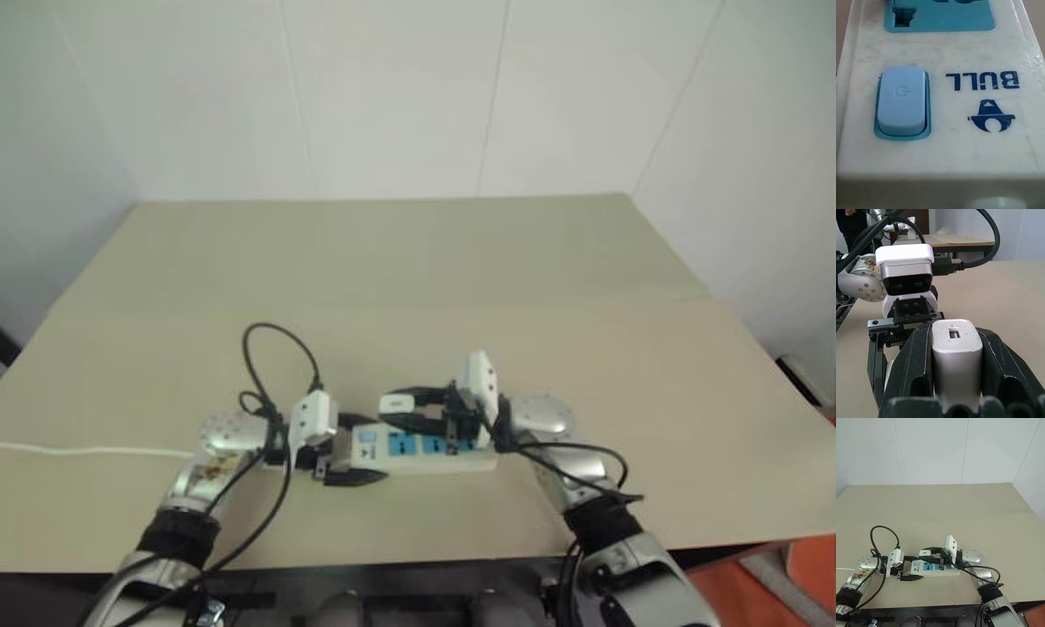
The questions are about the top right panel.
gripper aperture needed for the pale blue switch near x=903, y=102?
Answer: 1.1 cm
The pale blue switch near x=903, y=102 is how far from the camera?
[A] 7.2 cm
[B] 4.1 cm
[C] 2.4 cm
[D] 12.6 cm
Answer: [A] 7.2 cm
